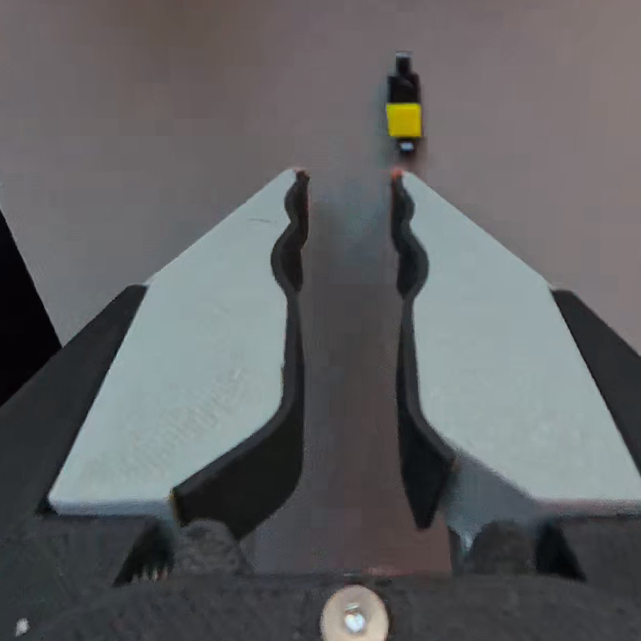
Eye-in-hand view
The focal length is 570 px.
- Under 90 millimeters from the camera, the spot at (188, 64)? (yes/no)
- No
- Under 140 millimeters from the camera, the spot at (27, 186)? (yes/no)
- No
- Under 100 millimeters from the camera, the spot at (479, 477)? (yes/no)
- Yes
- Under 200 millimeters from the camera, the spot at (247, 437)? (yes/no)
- Yes
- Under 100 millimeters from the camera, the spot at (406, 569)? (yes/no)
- No
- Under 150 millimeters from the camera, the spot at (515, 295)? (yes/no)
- Yes
